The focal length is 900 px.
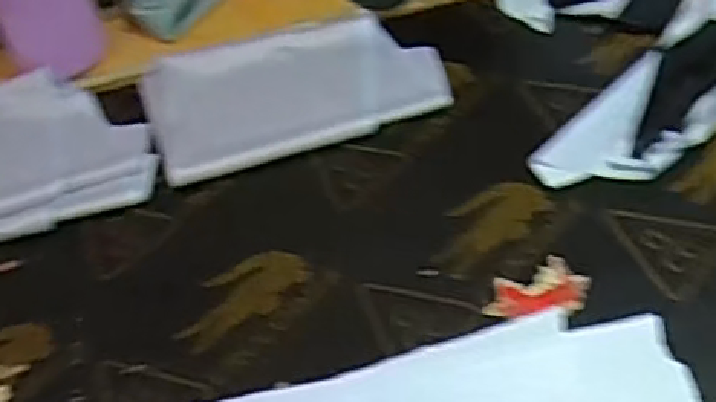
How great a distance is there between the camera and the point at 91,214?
72.8 centimetres

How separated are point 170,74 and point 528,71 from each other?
336mm

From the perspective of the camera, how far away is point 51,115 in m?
0.815

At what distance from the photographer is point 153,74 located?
0.855 metres

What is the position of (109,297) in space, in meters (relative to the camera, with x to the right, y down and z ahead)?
(-0.186, 0.072, 0.670)

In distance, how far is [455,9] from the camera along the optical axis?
0.887 m

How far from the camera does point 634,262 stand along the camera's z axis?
65.7cm

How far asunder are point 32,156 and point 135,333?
0.234 m

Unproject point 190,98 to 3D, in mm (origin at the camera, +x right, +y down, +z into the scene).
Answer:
(-155, -95, 829)

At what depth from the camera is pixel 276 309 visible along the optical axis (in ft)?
2.188

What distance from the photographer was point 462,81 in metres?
0.803

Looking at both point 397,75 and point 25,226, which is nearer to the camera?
point 25,226

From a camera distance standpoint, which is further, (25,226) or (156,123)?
(156,123)

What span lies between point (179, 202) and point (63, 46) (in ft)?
0.671

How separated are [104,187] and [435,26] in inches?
13.75

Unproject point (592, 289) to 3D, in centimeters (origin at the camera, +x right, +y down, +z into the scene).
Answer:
(16.8, 6.4, 64.7)

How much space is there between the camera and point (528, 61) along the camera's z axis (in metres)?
0.813

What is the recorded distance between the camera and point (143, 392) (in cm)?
62.1

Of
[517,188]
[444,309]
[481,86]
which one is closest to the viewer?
[444,309]

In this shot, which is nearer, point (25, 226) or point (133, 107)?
point (25, 226)

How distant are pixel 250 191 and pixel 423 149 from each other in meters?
0.149

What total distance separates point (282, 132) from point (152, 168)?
4.61 inches

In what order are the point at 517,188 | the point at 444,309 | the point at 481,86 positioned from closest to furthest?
the point at 444,309
the point at 517,188
the point at 481,86
